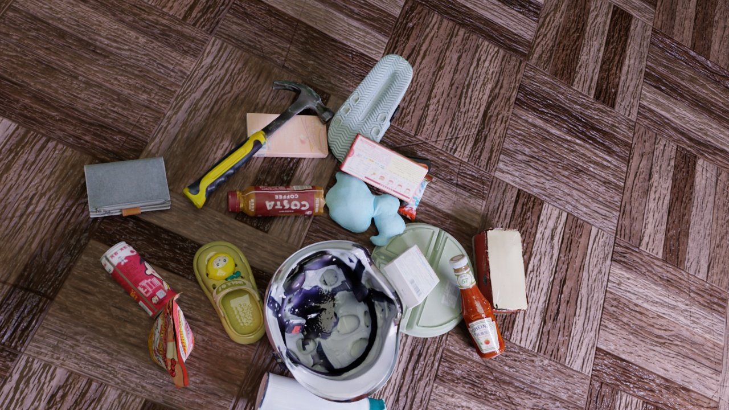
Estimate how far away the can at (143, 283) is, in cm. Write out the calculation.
Opposite edges: (108, 249), (163, 306)
Physical size ≈ 13.2 cm
Size in pixels = sqrt((163 - 108)^2 + (306 - 249)^2) = 79 px
Focal length ≈ 520 px
Distance = focal length * physical size / size in pixels = 520 * 13.2 / 79 = 86.9 cm
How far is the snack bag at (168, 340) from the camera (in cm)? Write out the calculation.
Opposite edges: (181, 293), (169, 374)
Physical size ≈ 12.4 cm
Size in pixels = sqrt((181 - 169)^2 + (374 - 293)^2) = 82 px
Distance = focal length * physical size / size in pixels = 520 * 12.4 / 82 = 78.6 cm
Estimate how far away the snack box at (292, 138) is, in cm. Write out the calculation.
Opposite edges: (246, 134), (326, 136)
Physical size ≈ 15.8 cm
Size in pixels = sqrt((326 - 246)^2 + (136 - 134)^2) = 80 px
Distance = focal length * physical size / size in pixels = 520 * 15.8 / 80 = 102.7 cm
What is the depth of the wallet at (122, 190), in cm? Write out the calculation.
Opposite edges: (86, 192), (168, 184)
Physical size ≈ 14.3 cm
Size in pixels = sqrt((168 - 86)^2 + (192 - 184)^2) = 82 px
Distance = focal length * physical size / size in pixels = 520 * 14.3 / 82 = 90.7 cm
